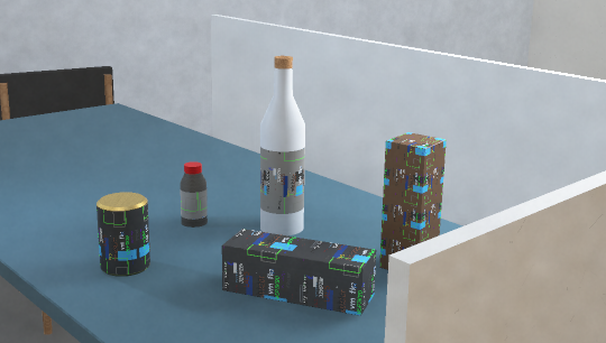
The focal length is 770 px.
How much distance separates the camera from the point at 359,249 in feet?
3.605

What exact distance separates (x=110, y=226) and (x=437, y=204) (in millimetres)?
487

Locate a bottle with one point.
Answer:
(282, 157)

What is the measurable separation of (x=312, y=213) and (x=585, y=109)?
587mm

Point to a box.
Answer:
[411,192]

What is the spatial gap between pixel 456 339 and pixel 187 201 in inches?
31.80

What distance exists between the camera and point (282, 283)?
1.090 m

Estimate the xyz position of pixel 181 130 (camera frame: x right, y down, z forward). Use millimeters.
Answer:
(-309, -104, 1982)

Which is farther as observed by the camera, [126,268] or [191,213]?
[191,213]

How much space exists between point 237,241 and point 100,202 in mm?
214

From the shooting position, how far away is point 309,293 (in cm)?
107.9

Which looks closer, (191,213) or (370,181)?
(191,213)

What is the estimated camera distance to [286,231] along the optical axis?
4.351ft

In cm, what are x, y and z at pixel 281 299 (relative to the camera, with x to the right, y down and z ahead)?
(-3.1, 18.1, 109.8)

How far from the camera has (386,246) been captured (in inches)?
46.92

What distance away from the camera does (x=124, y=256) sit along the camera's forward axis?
3.796 ft

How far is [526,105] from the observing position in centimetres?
162.0

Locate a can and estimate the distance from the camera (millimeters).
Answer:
[124,233], 1146 millimeters

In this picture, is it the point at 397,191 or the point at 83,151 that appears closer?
the point at 397,191

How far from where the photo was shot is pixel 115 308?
1.074 metres
